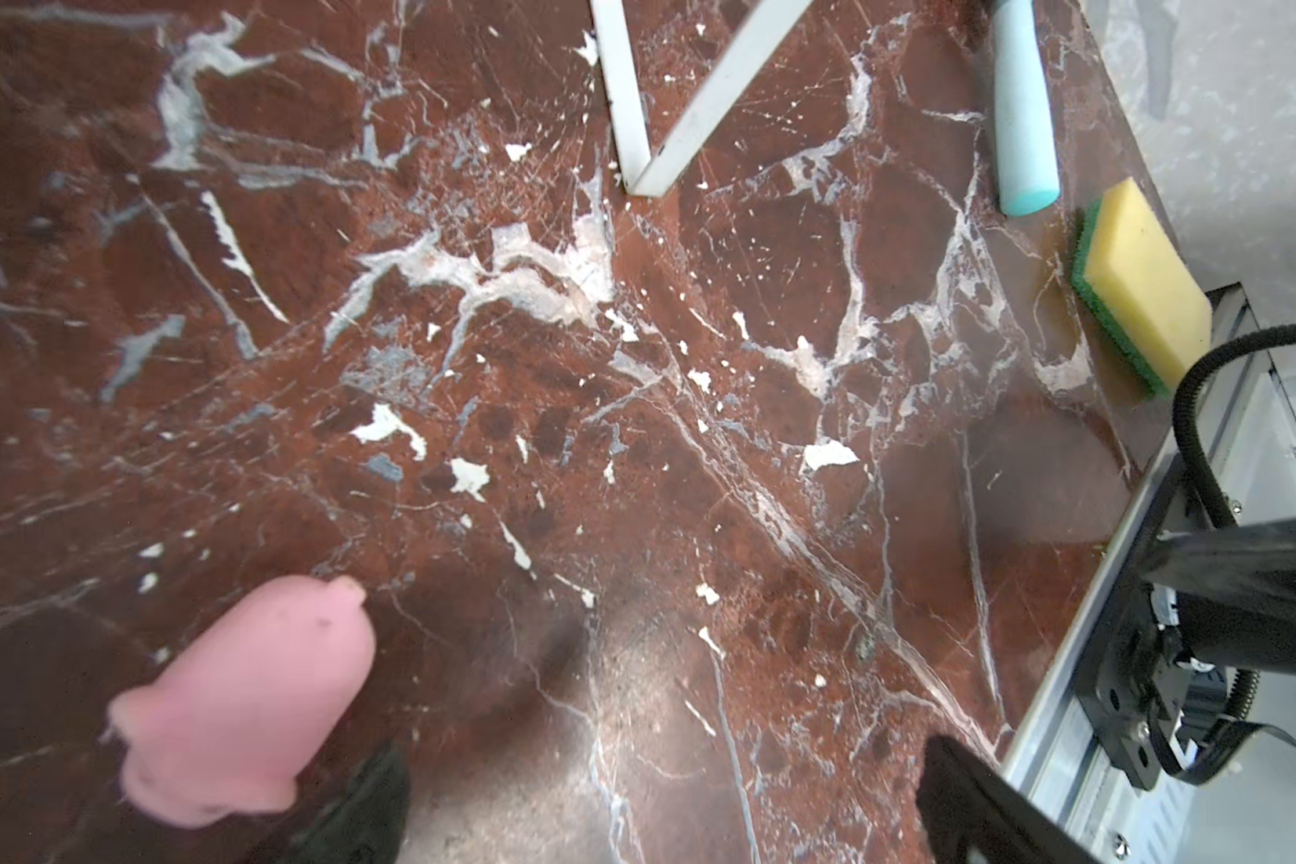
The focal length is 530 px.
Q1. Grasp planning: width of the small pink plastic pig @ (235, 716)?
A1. 3.1 centimetres.

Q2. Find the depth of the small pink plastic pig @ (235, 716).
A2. 9.7 centimetres.

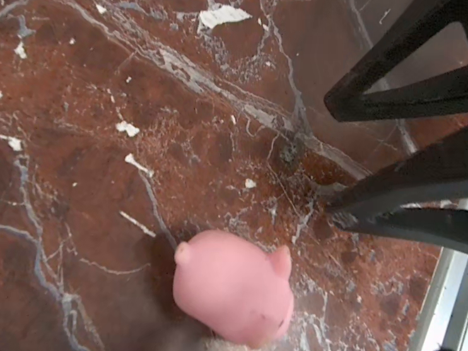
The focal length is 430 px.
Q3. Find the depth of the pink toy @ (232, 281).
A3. 13.9 centimetres.

